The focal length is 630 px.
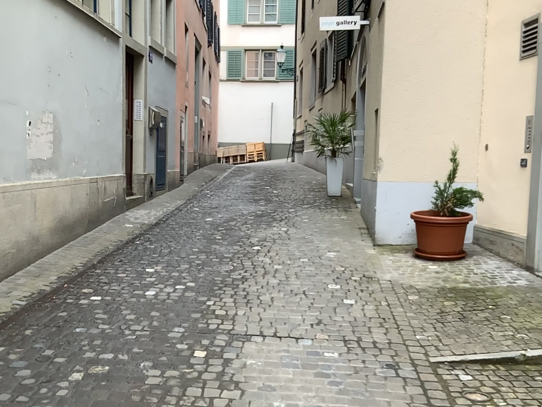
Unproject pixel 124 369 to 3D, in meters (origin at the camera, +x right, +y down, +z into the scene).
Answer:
(-0.83, 0.95, 3.55)

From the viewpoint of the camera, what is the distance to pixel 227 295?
196 inches

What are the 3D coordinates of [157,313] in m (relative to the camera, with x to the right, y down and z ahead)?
(-0.83, 0.80, 4.53)

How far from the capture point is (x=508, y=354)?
393cm

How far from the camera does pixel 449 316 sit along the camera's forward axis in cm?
471

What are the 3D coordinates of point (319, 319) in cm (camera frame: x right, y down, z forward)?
(35, 83, 451)

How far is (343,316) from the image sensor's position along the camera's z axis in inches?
181

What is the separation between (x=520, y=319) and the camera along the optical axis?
186 inches

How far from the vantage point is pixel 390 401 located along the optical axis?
10.7 ft

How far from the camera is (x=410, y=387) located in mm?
3457

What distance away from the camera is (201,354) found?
3.78m

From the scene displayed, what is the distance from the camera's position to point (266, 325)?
4.33 m
